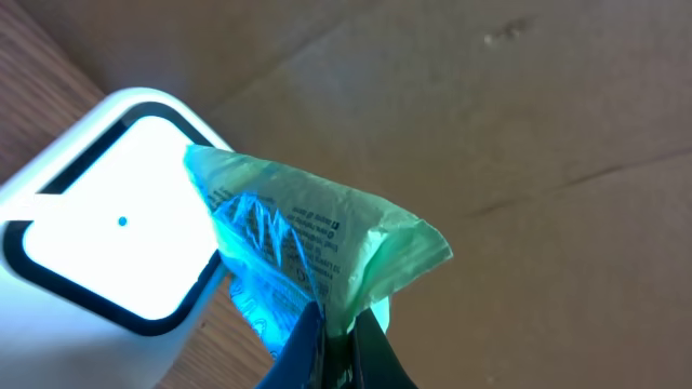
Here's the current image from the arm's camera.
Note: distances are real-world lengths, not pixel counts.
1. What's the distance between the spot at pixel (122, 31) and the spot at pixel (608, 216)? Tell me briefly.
Roughly 325 millimetres in a straight line.
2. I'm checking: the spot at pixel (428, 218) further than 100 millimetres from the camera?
yes
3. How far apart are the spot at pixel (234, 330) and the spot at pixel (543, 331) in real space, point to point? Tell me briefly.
Approximately 246 millimetres.
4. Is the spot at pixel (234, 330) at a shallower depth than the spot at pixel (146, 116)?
no
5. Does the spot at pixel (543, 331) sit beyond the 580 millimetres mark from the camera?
no
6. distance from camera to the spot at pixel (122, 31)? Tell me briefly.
About 217 millimetres from the camera.
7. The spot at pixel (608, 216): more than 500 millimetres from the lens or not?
no
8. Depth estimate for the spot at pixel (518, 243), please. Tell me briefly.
The camera is 243 millimetres from the spot at pixel (518, 243).
